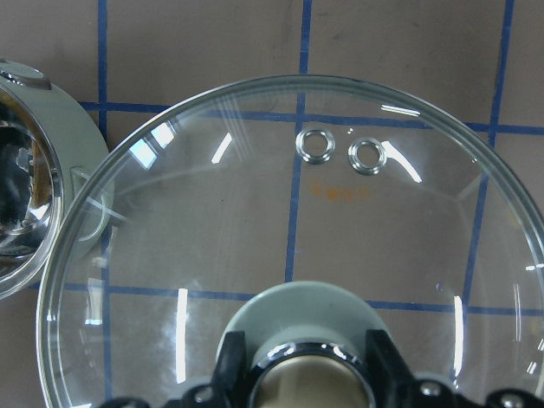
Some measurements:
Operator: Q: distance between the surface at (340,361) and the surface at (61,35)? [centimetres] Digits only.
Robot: 51.2
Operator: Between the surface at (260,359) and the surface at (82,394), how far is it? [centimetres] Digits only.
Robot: 12.0
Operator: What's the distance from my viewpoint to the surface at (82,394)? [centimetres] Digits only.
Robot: 19.9
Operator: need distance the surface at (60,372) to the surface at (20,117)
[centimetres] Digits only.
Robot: 27.9
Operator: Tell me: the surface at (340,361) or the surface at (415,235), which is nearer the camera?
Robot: surface at (340,361)
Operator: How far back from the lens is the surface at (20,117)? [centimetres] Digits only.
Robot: 37.5
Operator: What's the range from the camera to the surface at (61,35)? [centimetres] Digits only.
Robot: 47.9
